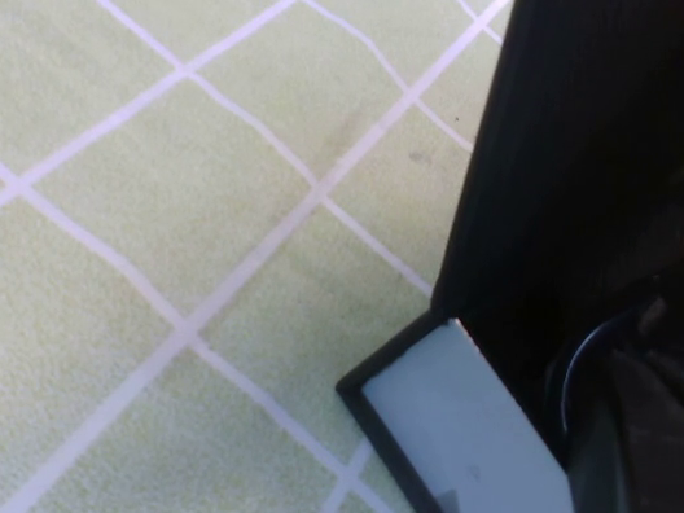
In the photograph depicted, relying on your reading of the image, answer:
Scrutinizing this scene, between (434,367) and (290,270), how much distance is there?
36 millimetres

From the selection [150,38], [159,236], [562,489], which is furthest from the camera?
[150,38]

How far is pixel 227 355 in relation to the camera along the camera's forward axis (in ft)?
0.47

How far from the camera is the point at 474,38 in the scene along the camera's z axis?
225 millimetres

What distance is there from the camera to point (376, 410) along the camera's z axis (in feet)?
0.48

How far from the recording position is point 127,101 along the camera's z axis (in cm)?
15.9

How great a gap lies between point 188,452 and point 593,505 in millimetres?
66

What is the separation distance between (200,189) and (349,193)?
36mm

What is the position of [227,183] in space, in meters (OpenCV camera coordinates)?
(-0.023, -0.015, 0.159)

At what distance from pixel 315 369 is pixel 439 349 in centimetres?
2.5

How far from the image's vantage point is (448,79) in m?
0.21

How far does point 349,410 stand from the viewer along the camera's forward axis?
0.492 feet

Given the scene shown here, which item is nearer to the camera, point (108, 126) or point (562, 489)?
point (562, 489)

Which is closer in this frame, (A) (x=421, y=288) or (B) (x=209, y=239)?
(B) (x=209, y=239)

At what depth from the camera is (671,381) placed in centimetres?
10.6

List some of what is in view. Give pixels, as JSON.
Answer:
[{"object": "lid", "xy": [595, 119]}]

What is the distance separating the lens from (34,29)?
0.516 feet

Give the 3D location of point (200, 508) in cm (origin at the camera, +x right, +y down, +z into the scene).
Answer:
(-2.3, 4.1, 12.9)
